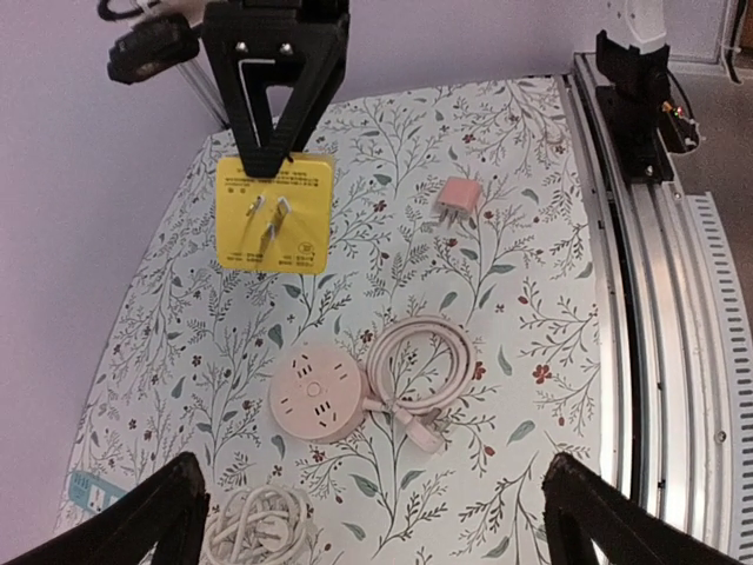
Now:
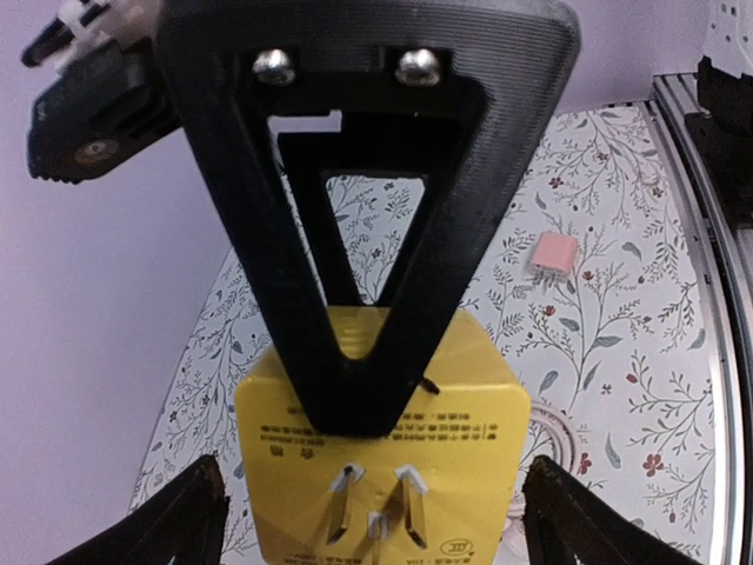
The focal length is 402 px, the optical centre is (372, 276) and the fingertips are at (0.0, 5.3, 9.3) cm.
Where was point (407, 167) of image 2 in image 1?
[290, 80]
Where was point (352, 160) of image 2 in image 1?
[275, 77]
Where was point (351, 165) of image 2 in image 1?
[275, 79]
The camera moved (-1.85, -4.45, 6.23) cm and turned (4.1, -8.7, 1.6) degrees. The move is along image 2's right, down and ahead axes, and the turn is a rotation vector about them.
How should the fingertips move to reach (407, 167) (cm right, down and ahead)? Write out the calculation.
Match in image 1: (290, 80)
Lens distortion: too large to triangulate
Depth ≈ 12.7 cm
Right of the camera = (x - centre x) · depth / focal length = (407 - 372) · 12.7 / 402 = 1.1 cm
Down from the camera = (y - centre y) · depth / focal length = (167 - 276) · 12.7 / 402 = -3.4 cm
From the fingertips = (right, down, depth) - fingertips = (1.1, -3.4, 12.7) - (0.0, 5.3, 9.3) = (1.1, -8.7, 3.4) cm
Between the fingers? no
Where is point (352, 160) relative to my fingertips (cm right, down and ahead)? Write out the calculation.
Match in image 1: (275, 77)
Lens distortion: too large to triangulate
Depth ≈ 12.7 cm
Right of the camera ≈ -0.7 cm
Down from the camera ≈ -3.8 cm
From the fingertips = (right, down, depth) - fingertips = (-0.7, -3.8, 12.7) - (0.0, 5.3, 9.3) = (-0.7, -9.1, 3.4) cm
Between the fingers? no
